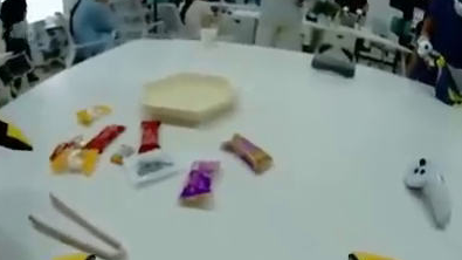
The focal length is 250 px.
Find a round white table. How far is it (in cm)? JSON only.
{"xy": [311, 250], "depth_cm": 24.6}
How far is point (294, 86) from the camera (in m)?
0.670
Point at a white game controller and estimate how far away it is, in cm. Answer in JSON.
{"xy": [428, 186], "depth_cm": 29.0}
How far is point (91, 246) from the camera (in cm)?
23.1
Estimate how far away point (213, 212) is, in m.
0.291
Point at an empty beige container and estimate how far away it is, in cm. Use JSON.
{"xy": [186, 96], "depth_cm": 55.5}
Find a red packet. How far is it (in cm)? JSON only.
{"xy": [103, 137], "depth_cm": 39.1}
